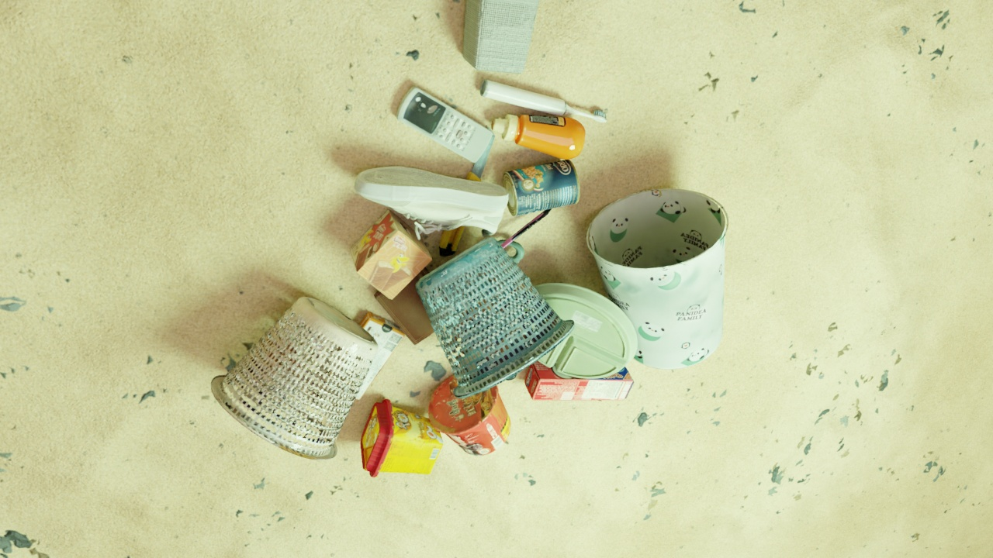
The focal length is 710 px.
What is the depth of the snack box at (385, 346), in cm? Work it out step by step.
Endpoints: (402, 332), (356, 398)
Real size ≈ 14.1 cm
Apparent size = √((402 − 356)² + (398 − 332)²) = 80 px
Distance from the camera = focal length × real size ÷ apparent size = 710 × 14.1 ÷ 80 = 125.1 cm
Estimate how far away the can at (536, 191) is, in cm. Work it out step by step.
Endpoints: (508, 193), (577, 179)
Real size ≈ 11.6 cm
Apparent size = √((577 − 508)² + (193 − 179)²) = 70 px
Distance from the camera = focal length × real size ÷ apparent size = 710 × 11.6 ÷ 70 = 117.7 cm
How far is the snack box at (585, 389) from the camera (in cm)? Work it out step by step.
Endpoints: (524, 380), (632, 384)
Real size ≈ 21.0 cm
Apparent size = √((632 − 524)² + (384 − 380)²) = 108 px
Distance from the camera = focal length × real size ÷ apparent size = 710 × 21.0 ÷ 108 = 138.1 cm
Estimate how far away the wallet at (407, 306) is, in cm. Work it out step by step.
Endpoints: (376, 293), (433, 332)
Real size ≈ 11.8 cm
Apparent size = √((433 − 376)² + (332 − 293)²) = 69 px
Distance from the camera = focal length × real size ÷ apparent size = 710 × 11.8 ÷ 69 = 121.4 cm
